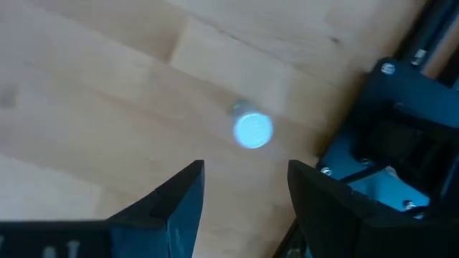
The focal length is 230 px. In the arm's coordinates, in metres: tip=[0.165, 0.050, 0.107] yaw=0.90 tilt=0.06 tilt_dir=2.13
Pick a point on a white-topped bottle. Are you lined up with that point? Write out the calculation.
White-topped bottle: at (252, 130)
Going straight down, the gripper lands at: (242, 131)
Error right in the picture ≈ 0.007 m
Error up in the picture ≈ 0.001 m
Picture right, in the arm's axes = (cos(yaw), sin(yaw)) = (cos(0.90), sin(0.90)) = (0.622, 0.783)
Picture up, in the arm's axes = (-sin(yaw), cos(yaw)) = (-0.783, 0.622)
Move = error right · picture right + error up · picture up = 0.007 · (0.622, 0.783) + 0.001 · (-0.783, 0.622) = (0.004, 0.006) m
New position = tip + move = (0.165, 0.050) + (0.004, 0.006) = (0.169, 0.056) m
Length of the move = √(0.004² + 0.006²) = 0.007 m
Lined up (within 0.02 m)? 0.007 < 0.02, so yes
